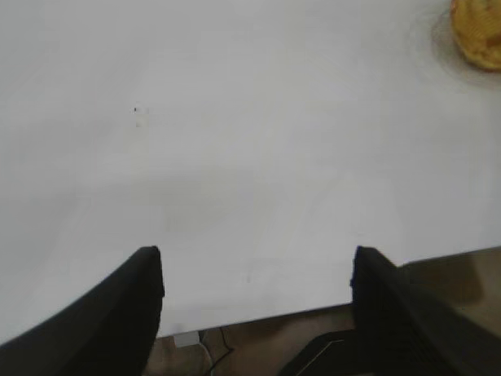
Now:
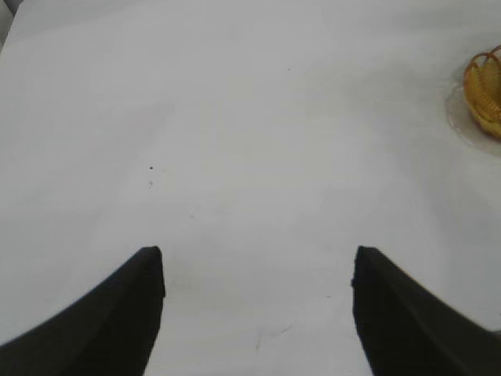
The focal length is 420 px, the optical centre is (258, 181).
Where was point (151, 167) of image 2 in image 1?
[134, 109]
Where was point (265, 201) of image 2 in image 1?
[249, 142]
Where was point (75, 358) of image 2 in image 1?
on the gripper
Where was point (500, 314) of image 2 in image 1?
[467, 243]
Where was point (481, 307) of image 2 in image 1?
[450, 237]
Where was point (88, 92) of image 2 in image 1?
[57, 25]
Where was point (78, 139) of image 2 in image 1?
[54, 79]
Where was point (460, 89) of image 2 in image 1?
[447, 15]
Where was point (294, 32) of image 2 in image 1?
out of view
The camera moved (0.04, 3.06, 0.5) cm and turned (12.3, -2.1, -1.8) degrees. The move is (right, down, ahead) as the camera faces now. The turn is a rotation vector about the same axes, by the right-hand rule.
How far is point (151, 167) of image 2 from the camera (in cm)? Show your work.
Match in image 1: (134, 109)
Lens distortion: small
With the camera's turn undone = (134, 109) rotated by (-12.3, 2.1, 1.8) degrees = (153, 197)
Disparity in y = 197 − 167 = 30 px
Pixels from centre = 197 − 181 = 16 px
Depth = (focal length × move down − pixels from centre × move ahead) / disparity = (420 × 3.06 − 16 × 0.5) / 30 = (1285.2 − 8) / 30 = 1277.2 / 30 = 42.6 cm
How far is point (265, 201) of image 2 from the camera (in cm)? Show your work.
Match in image 1: (249, 142)
Lens distortion: small
With the camera's turn undone = (249, 142) rotated by (-12.3, 2.1, 1.8) degrees = (264, 233)
Disparity in y = 233 − 201 = 32 px
Pixels from centre = 233 − 181 = 52 px
Depth = (focal length × move down − pixels from centre × move ahead) / disparity = (420 × 3.06 − 52 × 0.5) / 32 = (1285.2 − 26) / 32 = 1259.2 / 32 = 39.4 cm
